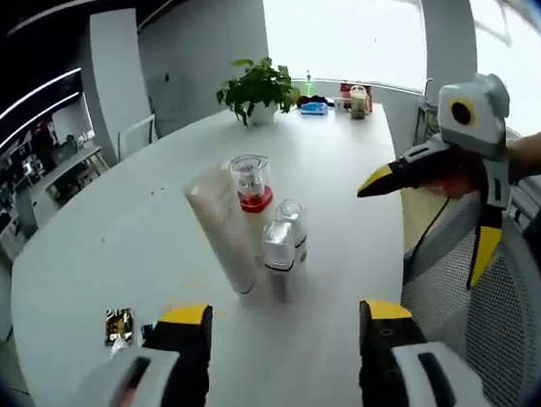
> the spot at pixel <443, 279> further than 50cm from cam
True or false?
False.
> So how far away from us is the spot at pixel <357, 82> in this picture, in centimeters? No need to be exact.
~182cm.
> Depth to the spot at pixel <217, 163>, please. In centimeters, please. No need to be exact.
~63cm.
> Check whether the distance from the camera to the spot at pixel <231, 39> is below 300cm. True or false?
True.
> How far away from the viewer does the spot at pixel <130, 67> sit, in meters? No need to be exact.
~1.84m.
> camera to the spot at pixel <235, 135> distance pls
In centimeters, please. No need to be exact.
~86cm.
